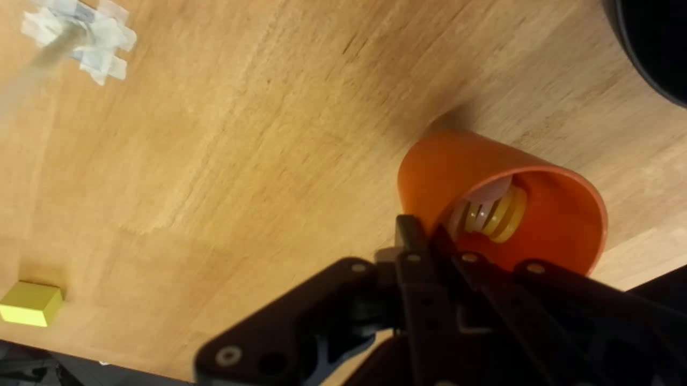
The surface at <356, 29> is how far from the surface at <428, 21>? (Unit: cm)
Around 3.5 centimetres.
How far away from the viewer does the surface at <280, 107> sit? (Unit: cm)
Around 22.5 centimetres.
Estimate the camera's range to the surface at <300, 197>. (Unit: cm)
Around 27.7 centimetres.
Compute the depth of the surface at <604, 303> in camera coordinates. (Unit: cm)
Around 10.4 centimetres.
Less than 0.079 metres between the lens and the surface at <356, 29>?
No.
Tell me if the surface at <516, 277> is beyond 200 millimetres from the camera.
No.
